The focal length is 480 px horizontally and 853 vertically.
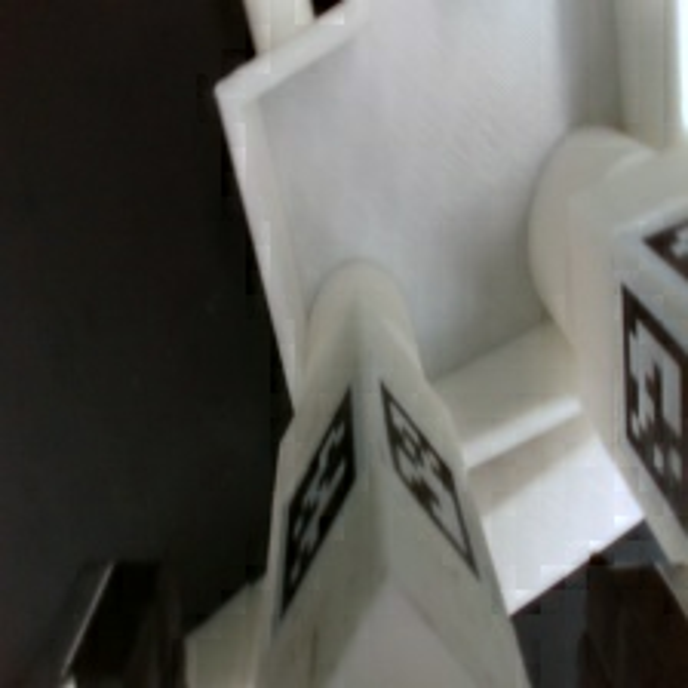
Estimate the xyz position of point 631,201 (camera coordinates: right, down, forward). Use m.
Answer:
(0.057, -0.016, 0.099)

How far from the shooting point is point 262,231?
0.110 m

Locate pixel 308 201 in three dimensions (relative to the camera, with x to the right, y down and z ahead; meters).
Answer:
(-0.011, -0.021, 0.134)

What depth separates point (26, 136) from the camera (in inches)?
5.18

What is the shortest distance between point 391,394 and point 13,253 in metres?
0.115

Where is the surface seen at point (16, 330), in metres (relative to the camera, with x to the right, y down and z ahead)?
(-0.098, -0.001, 0.143)

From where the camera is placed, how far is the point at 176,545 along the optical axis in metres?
0.160

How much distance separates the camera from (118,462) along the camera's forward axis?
15.3cm

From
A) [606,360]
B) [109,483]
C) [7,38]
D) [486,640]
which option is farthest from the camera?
[109,483]

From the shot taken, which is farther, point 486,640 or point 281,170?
point 281,170

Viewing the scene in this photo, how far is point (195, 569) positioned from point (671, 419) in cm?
13.7

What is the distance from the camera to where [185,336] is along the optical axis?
14.5cm

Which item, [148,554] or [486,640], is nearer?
[486,640]

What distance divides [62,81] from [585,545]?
0.509 feet

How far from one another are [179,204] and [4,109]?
0.047m

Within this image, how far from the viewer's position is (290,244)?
13.5 centimetres

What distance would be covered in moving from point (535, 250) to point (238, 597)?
0.113 m

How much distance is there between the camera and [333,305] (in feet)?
0.410

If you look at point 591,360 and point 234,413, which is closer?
point 591,360

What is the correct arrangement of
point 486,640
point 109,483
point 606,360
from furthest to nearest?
point 109,483 → point 606,360 → point 486,640

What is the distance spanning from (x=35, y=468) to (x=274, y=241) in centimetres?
9.5

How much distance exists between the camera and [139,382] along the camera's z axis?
0.147 meters

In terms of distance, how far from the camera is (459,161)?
133 mm
